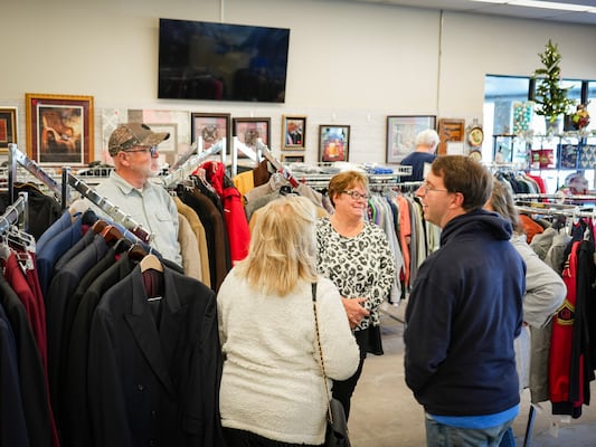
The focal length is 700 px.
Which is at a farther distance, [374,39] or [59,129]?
[374,39]

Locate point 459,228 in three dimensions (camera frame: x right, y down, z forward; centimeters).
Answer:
(52, 2, 225)

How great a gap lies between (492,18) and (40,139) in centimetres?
637

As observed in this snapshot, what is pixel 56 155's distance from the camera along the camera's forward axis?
24.6 ft

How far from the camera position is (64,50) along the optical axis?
296 inches

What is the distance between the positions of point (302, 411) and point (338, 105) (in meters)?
7.07

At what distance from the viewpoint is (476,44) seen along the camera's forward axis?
387 inches

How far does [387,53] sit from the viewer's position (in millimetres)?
9188

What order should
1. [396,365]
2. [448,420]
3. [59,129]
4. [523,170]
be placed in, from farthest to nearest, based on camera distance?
[523,170], [59,129], [396,365], [448,420]

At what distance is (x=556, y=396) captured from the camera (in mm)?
3533

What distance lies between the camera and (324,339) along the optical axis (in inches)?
88.2

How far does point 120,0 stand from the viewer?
769 centimetres

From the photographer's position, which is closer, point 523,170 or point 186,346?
point 186,346

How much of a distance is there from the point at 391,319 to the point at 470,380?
15.3 ft

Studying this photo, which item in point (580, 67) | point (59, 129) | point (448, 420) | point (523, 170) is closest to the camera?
point (448, 420)

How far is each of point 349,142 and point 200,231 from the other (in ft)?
18.7

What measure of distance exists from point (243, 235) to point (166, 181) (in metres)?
0.58

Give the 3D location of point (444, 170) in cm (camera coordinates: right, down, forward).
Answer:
(49, -18, 232)

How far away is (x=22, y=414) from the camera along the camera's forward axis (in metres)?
1.89

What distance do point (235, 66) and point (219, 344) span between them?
6.37 metres

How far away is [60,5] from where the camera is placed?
24.4 feet

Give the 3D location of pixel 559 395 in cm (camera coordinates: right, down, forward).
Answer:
(133, 88, 353)

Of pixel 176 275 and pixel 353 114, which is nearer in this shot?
pixel 176 275
